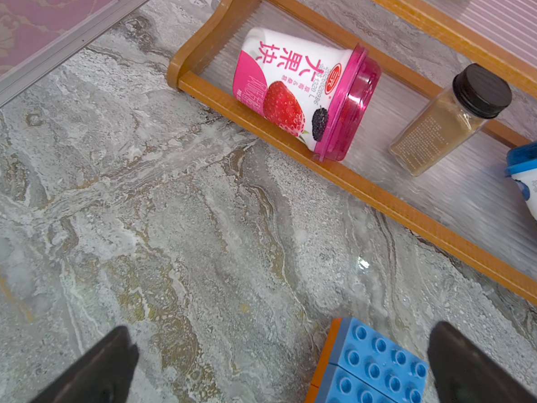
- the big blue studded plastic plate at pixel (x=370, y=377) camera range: 20.3 centimetres
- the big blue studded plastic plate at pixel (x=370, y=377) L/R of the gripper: Right
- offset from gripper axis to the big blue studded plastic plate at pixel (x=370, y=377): Right: 5.8 centimetres; down: 12.2 centimetres
